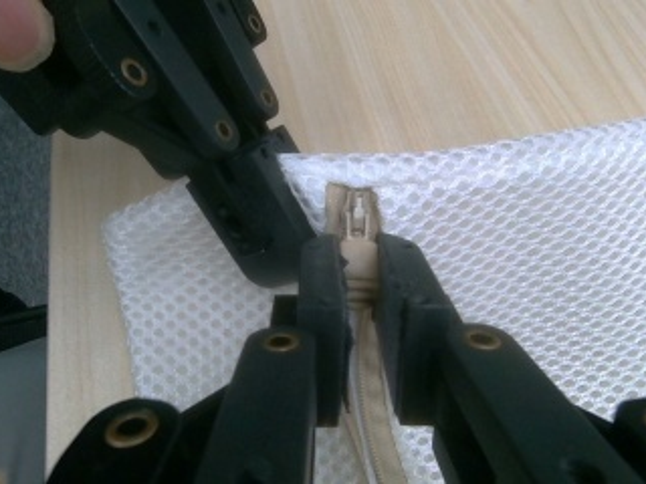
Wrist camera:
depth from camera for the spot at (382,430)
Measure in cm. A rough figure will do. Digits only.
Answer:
10
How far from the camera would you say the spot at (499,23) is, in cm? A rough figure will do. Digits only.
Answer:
21
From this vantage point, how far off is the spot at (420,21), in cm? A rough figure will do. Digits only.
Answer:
21
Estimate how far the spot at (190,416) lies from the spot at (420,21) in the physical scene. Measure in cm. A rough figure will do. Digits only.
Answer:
21
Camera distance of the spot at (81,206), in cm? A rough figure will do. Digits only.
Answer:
17
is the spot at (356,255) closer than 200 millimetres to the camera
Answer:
yes
